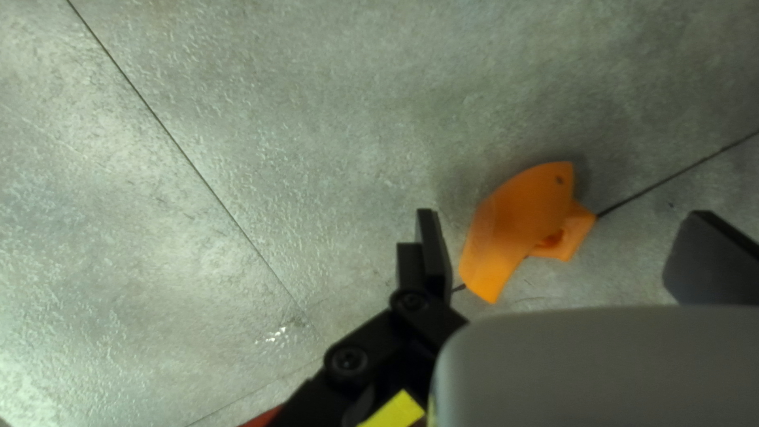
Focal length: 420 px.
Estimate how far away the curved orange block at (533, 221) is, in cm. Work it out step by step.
Actual span ≈ 5.1 cm
Edges: (459, 264), (574, 199)
Span in the image = √((574 − 459)² + (264 − 199)²) = 132 px
Depth = focal length × actual span ÷ span in the image = 420 × 5.1 ÷ 132 = 16.2 cm
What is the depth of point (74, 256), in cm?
18.0
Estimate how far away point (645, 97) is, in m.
0.164
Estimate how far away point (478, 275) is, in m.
0.164
